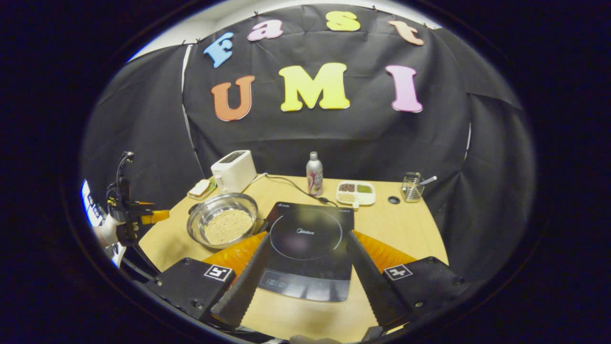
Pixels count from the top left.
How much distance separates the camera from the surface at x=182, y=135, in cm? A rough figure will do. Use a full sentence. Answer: The surface at x=182, y=135 appears at a camera distance of 78cm.
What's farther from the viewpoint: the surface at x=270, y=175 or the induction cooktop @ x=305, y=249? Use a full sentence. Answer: Checking the surface at x=270, y=175 against the induction cooktop @ x=305, y=249, the farther from the camera turns out to be the surface at x=270, y=175.
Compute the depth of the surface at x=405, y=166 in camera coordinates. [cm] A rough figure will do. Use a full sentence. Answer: Relative to the camera, the surface at x=405, y=166 sits at a depth of 71cm.
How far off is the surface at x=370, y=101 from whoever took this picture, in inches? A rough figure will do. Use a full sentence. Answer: The estimated depth of the surface at x=370, y=101 from the camera is 24in.
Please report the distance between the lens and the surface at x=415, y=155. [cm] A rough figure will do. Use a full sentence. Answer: In this image, the depth of the surface at x=415, y=155 is roughly 66cm.
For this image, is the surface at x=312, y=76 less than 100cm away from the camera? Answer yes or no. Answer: Yes.
